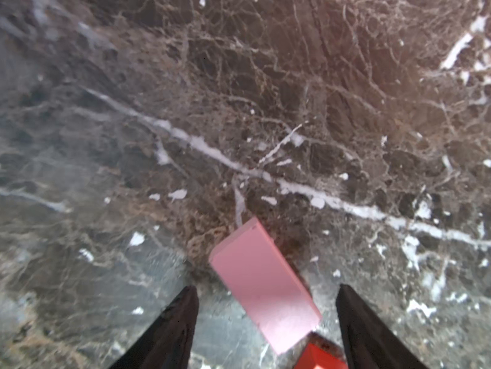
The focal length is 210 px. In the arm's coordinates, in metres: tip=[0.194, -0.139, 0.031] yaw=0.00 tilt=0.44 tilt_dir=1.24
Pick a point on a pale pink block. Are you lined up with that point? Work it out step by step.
Pale pink block: at (256, 271)
Going straight down, the gripper lands at: (264, 289)
Error right in the picture ≈ -0.004 m
Error up in the picture ≈ 0.009 m
Picture right, in the arm's axes = (cos(yaw), sin(yaw)) = (cos(0.00), sin(0.00)) = (1.000, 0.000)
Picture up, in the arm's axes = (-sin(yaw), cos(yaw)) = (0.000, 1.000)
Move = error right × picture right + error up × picture up = -0.004 × (1.000, 0.000) + 0.009 × (0.000, 1.000) = (-0.004, 0.009) m
Target = tip + move = (0.194, -0.139) + (-0.004, 0.009) = (0.190, -0.130) m
Length of the move = √((-0.004)² + 0.009²) = 0.010 m
Lined up (within 0.02 m)? 0.010 < 0.02, so yes
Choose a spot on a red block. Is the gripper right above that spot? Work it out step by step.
Red block: at (321, 357)
Going straight down, the gripper lands at: (264, 289)
Error right in the picture ≈ 0.033 m
Error up in the picture ≈ -0.044 m
Picture right, in the arm's axes = (cos(yaw), sin(yaw)) = (cos(0.00), sin(0.00)) = (1.000, 0.000)
Picture up, in the arm's axes = (-sin(yaw), cos(yaw)) = (0.000, 1.000)
Move = error right × picture right + error up × picture up = 0.033 × (1.000, 0.000) + (-0.044) × (0.000, 1.000) = (0.033, -0.044) m
Target = tip + move = (0.194, -0.139) + (0.033, -0.044) = (0.227, -0.183) m
Length of the move = √(0.033² + (-0.044)²) = 0.055 m
Lined up (within 0.02 m)? 0.055 ≥ 0.02, so no
